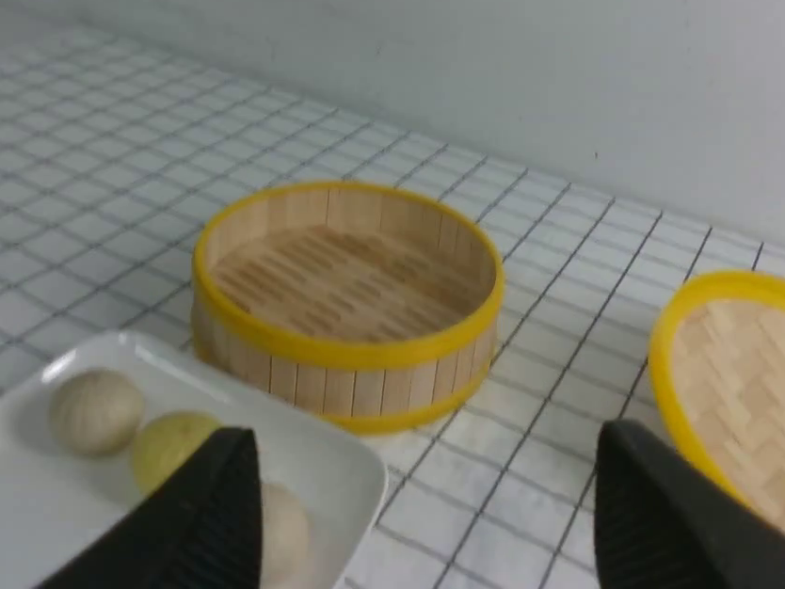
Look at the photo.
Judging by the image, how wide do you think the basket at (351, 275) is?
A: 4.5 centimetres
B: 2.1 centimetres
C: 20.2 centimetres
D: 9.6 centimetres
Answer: C
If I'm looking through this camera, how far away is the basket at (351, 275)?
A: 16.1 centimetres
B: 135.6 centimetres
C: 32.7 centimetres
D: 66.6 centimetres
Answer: D
